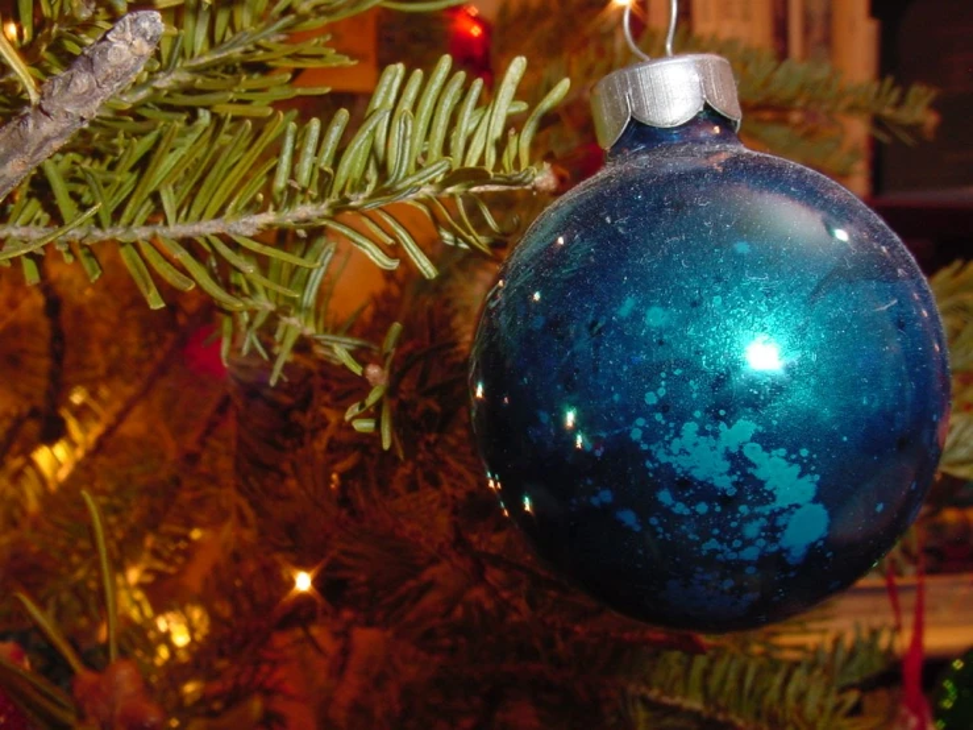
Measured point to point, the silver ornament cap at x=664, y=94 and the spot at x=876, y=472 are 2.2 inches apart.
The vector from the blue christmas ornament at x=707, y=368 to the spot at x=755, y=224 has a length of 0.7 inches.
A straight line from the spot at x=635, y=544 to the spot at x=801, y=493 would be 0.8 inches long.
